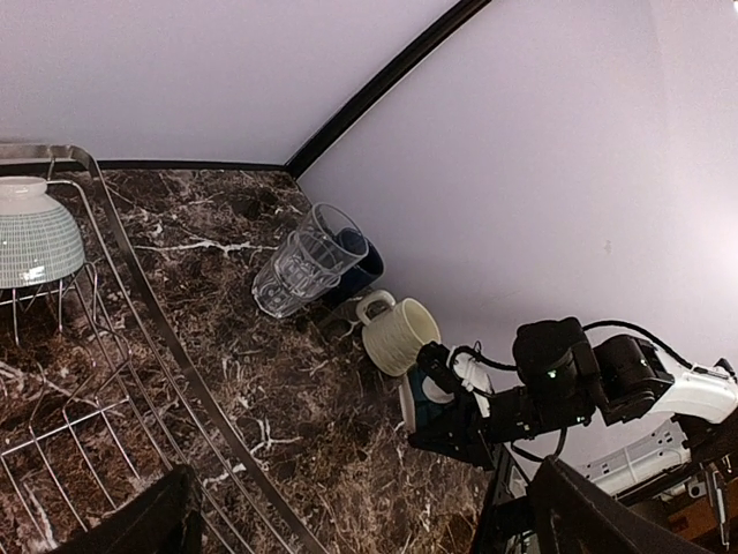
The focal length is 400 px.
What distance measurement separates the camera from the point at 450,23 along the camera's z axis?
620mm

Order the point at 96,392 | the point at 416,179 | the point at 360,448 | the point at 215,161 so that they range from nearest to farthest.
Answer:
the point at 96,392 → the point at 360,448 → the point at 215,161 → the point at 416,179

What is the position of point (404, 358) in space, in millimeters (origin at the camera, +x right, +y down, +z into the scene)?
(66, 117, 574)

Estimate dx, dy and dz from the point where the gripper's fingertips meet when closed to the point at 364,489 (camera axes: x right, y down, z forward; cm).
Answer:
(0.4, 19.5, 33.0)

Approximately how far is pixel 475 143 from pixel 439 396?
470 mm

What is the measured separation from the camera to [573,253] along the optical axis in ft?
2.076

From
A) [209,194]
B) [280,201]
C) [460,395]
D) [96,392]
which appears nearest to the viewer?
[96,392]

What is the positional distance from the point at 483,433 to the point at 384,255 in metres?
0.474

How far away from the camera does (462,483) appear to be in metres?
0.570

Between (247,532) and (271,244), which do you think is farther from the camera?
(271,244)

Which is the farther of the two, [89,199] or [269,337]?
[269,337]

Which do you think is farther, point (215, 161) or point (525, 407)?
point (215, 161)

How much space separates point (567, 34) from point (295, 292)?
0.648 m

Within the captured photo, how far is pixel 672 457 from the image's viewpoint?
1.282 ft

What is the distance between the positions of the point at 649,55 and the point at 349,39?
1.753ft

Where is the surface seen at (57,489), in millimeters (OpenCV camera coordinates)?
(-217, 152, 198)

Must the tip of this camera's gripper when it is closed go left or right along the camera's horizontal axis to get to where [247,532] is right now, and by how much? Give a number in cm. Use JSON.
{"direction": "left", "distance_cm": 10.2}

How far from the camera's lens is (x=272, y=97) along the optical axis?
0.569m

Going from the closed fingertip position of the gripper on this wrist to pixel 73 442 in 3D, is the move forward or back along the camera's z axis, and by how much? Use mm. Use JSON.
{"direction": "forward", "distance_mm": 137}

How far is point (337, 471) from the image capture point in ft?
1.351

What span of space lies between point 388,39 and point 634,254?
0.576 metres

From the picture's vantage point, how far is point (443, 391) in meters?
0.407

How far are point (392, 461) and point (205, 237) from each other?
1.251 ft

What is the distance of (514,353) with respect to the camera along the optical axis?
0.332 metres

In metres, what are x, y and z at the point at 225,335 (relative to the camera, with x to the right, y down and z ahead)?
(-0.147, 0.062, 0.415)

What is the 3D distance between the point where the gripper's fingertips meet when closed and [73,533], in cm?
25.8

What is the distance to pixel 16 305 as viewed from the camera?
0.247 meters
